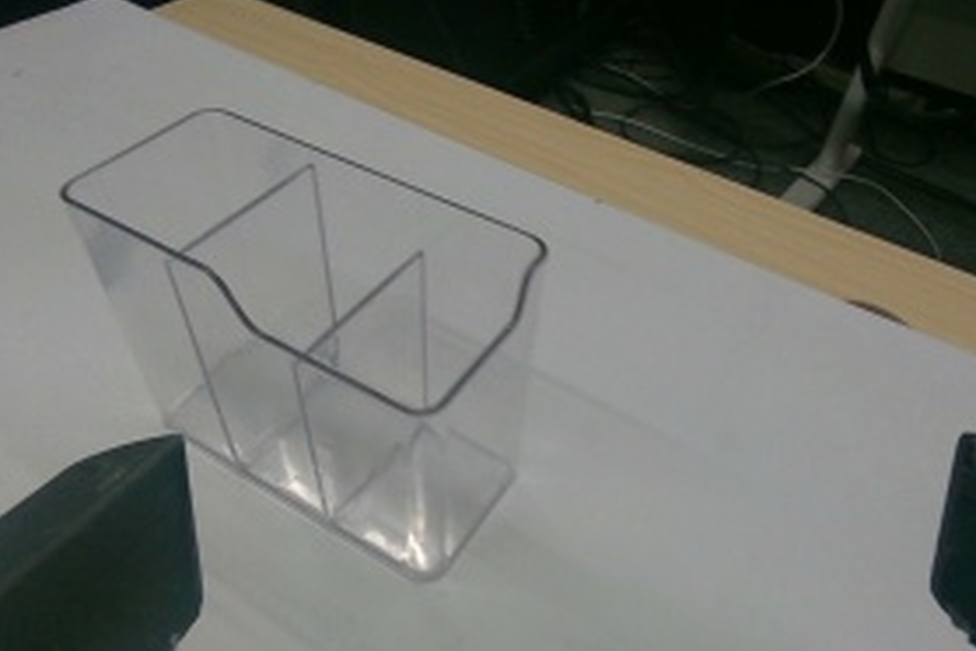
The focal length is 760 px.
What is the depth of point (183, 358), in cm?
23.2
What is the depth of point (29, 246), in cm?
35.1
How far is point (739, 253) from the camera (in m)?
0.40
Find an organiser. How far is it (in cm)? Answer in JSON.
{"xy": [320, 292], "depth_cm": 26.1}
